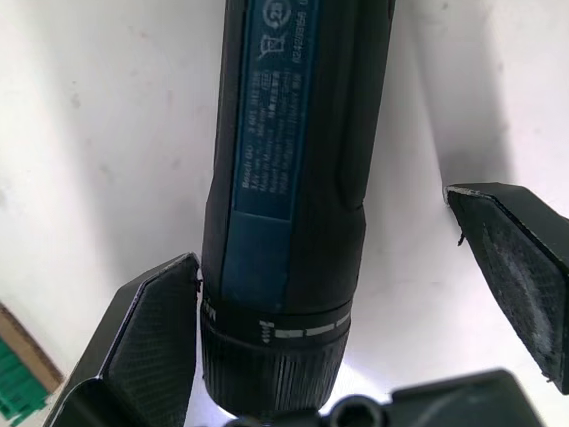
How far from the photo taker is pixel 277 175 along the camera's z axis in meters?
0.075

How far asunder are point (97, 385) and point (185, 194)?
0.203 ft

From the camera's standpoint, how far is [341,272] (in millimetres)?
84

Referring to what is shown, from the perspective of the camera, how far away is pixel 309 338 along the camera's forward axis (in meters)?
0.085

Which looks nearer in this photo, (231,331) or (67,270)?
(231,331)

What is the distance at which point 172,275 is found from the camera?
9.3 cm

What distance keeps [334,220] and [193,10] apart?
0.071 metres

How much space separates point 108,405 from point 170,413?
0.063ft

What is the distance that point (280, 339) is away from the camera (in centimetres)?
8.4

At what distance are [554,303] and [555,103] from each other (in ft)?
0.172

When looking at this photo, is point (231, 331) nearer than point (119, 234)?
Yes

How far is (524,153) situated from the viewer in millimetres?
93

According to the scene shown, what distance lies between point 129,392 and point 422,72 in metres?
0.093

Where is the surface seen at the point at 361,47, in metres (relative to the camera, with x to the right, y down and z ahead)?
(0.014, -0.031, 0.072)

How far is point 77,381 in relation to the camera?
63 mm

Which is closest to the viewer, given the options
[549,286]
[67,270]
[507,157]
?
[549,286]

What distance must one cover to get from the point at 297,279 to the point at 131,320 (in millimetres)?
33

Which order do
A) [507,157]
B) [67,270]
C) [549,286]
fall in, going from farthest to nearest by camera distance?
[67,270], [507,157], [549,286]

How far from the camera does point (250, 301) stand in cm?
8.3

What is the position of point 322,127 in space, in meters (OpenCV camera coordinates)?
(0.007, -0.016, 0.073)

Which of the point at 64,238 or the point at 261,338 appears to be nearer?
the point at 261,338

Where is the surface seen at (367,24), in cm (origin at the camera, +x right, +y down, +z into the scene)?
(1.5, -3.5, 7.1)

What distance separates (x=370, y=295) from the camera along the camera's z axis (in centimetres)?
10.8
